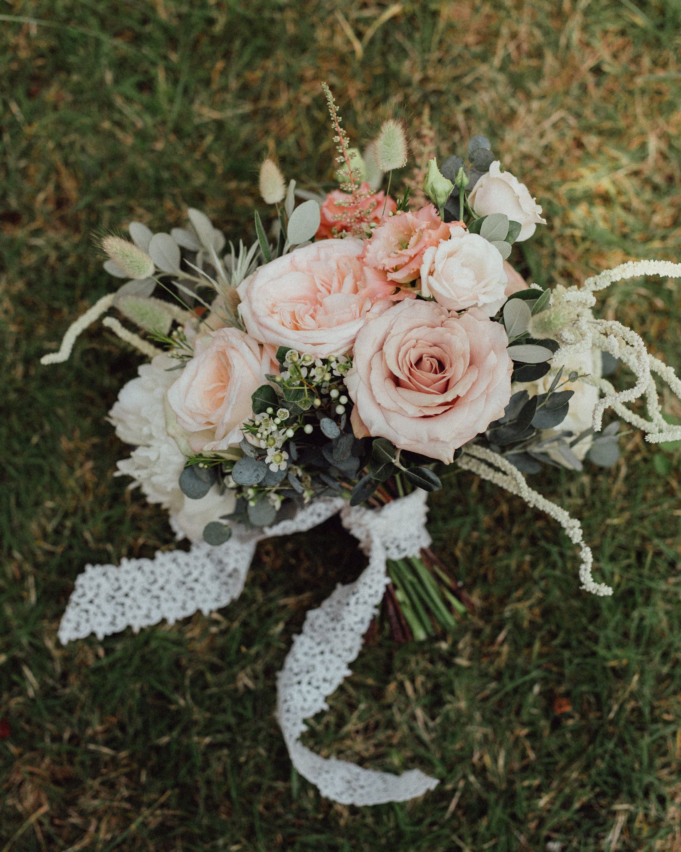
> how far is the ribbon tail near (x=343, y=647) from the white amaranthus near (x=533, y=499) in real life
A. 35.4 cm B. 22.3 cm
B.
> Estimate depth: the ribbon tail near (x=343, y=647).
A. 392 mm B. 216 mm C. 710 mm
C.
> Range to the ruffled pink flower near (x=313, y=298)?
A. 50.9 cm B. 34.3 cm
A.
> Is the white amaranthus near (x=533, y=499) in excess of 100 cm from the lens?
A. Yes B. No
B.
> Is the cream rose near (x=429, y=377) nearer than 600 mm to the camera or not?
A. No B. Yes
B.
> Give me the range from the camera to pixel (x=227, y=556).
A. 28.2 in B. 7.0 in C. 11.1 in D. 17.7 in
A.
